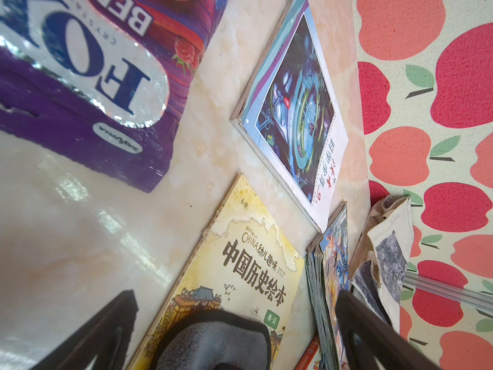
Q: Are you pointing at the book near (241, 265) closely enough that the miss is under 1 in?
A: No
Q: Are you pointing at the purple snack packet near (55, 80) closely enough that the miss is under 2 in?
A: No
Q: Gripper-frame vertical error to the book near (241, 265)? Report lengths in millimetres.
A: The up/down move of the end effector in its own frame that lines it up with the book near (241, 265) is 72 mm down.
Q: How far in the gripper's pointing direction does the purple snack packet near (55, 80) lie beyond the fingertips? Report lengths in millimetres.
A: 26 mm or so.
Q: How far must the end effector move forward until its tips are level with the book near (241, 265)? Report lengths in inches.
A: About 3.3 in along the axis.
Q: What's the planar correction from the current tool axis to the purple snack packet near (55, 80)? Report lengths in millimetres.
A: You'd move 70 mm to the left and 84 mm up.
